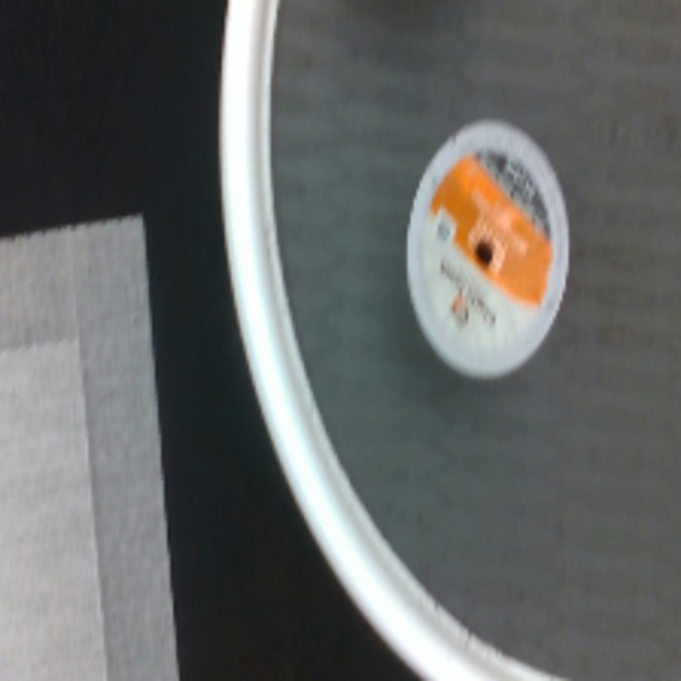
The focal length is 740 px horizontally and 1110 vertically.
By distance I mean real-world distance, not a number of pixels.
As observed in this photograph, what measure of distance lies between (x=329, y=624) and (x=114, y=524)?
0.438 feet

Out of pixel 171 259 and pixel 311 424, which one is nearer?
pixel 311 424

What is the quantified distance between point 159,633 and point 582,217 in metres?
0.297

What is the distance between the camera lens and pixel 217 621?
0.445 meters

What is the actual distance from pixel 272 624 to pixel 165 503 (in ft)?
0.261

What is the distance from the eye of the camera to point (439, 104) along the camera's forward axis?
0.276m

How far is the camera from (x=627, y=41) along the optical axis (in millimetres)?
279

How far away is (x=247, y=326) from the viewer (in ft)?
0.871

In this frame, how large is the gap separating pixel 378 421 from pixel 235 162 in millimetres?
81

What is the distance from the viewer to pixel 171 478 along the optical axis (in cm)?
44.4

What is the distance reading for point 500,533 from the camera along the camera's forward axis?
280 mm

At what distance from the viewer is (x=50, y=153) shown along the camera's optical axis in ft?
1.449

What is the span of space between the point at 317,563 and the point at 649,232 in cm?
24.1

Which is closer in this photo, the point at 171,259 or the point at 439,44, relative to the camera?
the point at 439,44

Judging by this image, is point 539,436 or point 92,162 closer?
point 539,436

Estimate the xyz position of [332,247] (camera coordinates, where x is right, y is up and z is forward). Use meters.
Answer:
(-0.007, 0.023, 0.274)

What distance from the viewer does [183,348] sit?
0.444 m

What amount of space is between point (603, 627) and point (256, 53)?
0.190 m

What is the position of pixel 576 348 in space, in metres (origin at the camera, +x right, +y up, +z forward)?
(0.084, -0.002, 0.281)

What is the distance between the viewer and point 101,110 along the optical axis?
44.2 cm

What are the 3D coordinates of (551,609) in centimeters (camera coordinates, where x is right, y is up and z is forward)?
(7.5, -6.7, 28.1)
